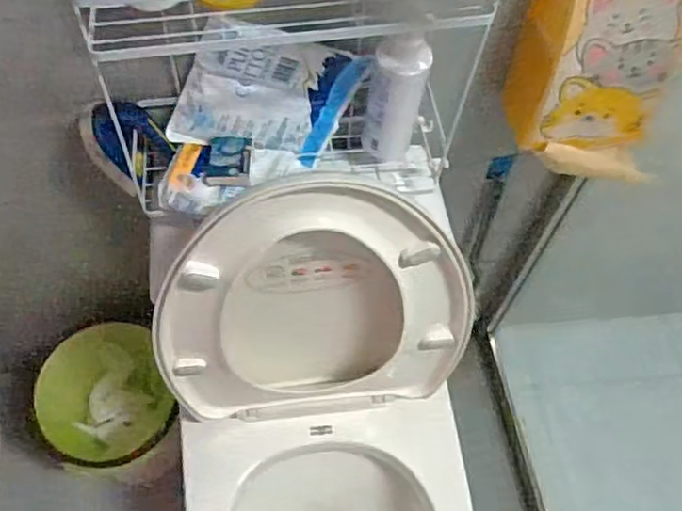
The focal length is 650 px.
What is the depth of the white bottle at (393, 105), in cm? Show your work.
Edge pixels: (408, 34), (382, 162)
Physical size ≈ 14.8 cm
Size in pixels = √((408 - 382)² + (162 - 34)²) = 131 px
Distance from the camera = focal length × physical size / size in pixels = 650 × 14.8 / 131 = 73.4 cm
